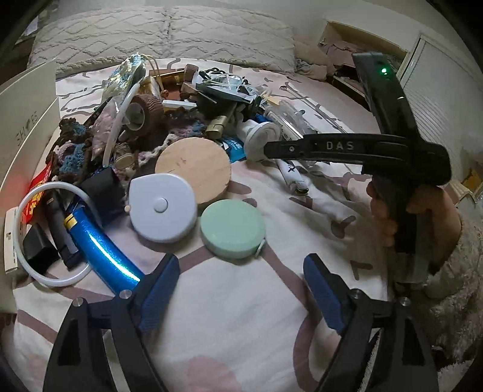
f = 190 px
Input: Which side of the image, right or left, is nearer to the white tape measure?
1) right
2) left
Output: 2) left
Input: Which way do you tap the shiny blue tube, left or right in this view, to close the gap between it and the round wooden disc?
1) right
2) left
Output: 1) right
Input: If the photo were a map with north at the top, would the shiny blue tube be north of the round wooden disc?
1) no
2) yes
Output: 1) no
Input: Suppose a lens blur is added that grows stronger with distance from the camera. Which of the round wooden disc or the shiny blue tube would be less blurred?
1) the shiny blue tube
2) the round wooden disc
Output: 1) the shiny blue tube
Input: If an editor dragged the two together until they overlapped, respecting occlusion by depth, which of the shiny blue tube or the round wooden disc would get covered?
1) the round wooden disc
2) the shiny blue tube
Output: 1) the round wooden disc
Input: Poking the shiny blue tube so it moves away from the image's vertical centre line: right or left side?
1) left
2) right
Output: 2) right
